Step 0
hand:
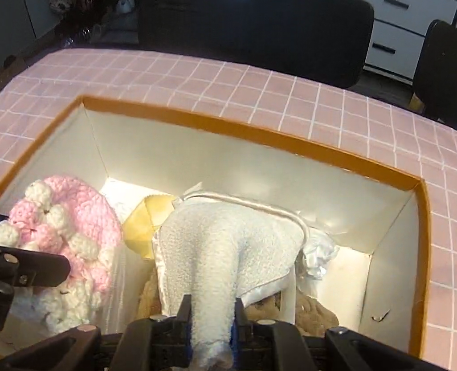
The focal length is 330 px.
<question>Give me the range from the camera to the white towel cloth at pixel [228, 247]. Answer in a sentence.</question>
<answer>The white towel cloth at pixel [228, 247] sits about 140mm away.</answer>
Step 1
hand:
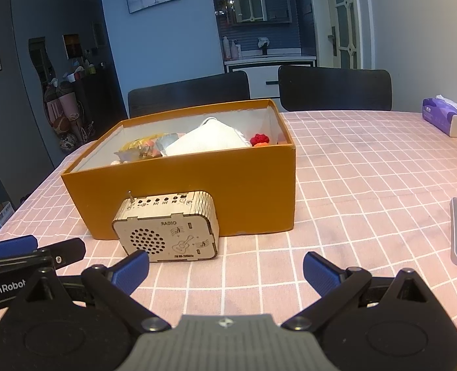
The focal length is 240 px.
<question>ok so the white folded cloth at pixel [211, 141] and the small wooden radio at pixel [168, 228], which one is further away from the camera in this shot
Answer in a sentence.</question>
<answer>That's the white folded cloth.</answer>
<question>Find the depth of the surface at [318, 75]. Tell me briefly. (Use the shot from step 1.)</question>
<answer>716mm from the camera.</answer>
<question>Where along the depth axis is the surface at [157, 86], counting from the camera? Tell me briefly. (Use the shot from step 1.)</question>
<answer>Maybe 753mm.</answer>
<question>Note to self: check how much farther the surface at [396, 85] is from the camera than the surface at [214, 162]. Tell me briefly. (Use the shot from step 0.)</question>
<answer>by 1465mm</answer>
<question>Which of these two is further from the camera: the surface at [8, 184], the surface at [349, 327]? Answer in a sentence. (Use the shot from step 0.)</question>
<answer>The surface at [349, 327] lies farther out.</answer>
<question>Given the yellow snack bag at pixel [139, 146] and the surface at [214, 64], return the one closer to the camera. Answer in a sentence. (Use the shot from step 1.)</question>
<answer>I'd say the yellow snack bag at pixel [139, 146].</answer>
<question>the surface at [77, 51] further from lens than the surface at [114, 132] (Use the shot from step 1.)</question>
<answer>Yes.</answer>
